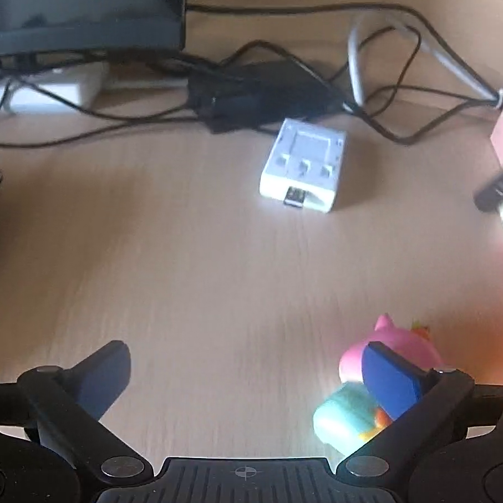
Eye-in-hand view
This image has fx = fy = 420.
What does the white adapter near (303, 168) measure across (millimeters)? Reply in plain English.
The white adapter near (303, 168) is approximately 46 millimeters in width.
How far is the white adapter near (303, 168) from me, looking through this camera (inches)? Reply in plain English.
From the lens, the white adapter near (303, 168) is about 10.1 inches away.
